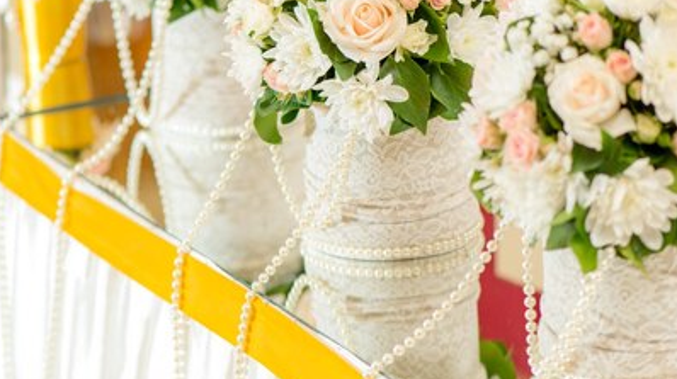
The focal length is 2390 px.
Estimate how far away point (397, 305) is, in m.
1.865
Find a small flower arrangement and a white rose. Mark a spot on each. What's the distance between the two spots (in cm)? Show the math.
Small flower arrangement: pixel (631, 109), depth ≈ 157.8 cm
White rose: pixel (585, 97), depth ≈ 154.9 cm
Gap across the image ≈ 3.4 cm
Depth gap = 157.8 − 154.9 = 2.9 cm
Distance = √(gap across the image² + depth gap²) = √(3.4² + 2.9²) = 4.5 cm
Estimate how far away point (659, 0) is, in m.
1.588
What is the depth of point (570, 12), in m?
1.595
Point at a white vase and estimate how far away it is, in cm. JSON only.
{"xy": [400, 254], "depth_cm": 185.3}
